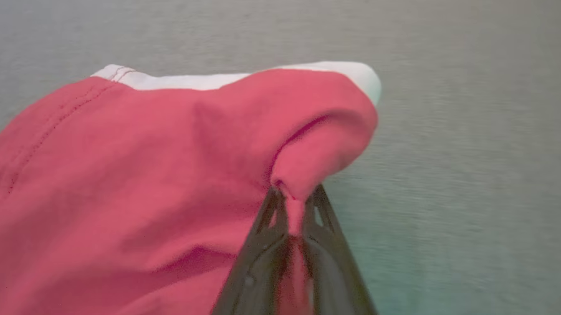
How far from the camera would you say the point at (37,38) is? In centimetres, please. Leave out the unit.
23.2
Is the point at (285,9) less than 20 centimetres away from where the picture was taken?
Nope
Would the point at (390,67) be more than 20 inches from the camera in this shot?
Nope
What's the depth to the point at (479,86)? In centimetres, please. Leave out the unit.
19.4
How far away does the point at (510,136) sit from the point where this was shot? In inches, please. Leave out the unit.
6.9
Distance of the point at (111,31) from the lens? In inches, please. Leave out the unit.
9.1
